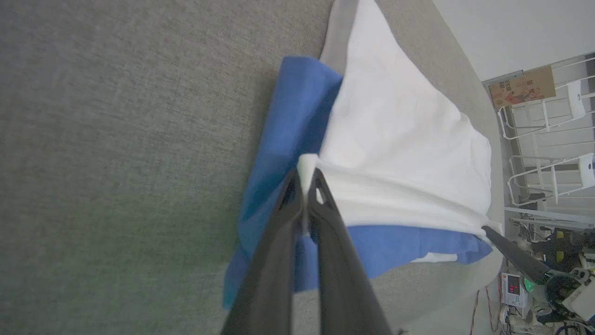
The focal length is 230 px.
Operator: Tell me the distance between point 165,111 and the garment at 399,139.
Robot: 18.1 cm
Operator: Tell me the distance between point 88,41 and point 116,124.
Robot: 3.4 cm
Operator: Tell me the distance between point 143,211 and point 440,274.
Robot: 32.5 cm
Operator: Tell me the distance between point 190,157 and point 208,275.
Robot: 5.7 cm
